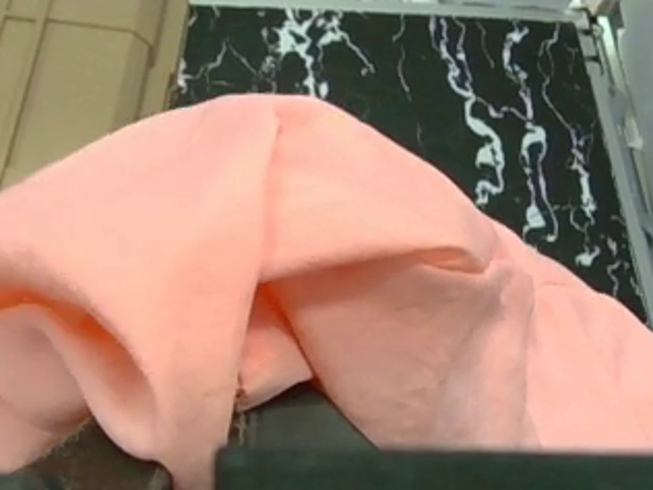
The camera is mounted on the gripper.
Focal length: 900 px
What's the distance between the spot at pixel (455, 1) and the spot at pixel (44, 307), in meters?
=> Close to 0.726 m.
Give me the range from the camera to the spot at pixel (492, 348). Report lengths in meters.
=> Maybe 0.110 m.
For this image, determine the depth of the spot at pixel (44, 307). Report lengths in meters.
=> Its depth is about 0.103 m.
Straight-line distance, the spot at pixel (362, 249) to the spot at pixel (139, 447), in meters?
=> About 0.034 m.
Can you tell how far the spot at pixel (362, 249) is from the camera, in meters?
=> Roughly 0.103 m.
Along the viewing direction, how far away is the spot at pixel (356, 245), in meters?
=> It's 0.103 m away.
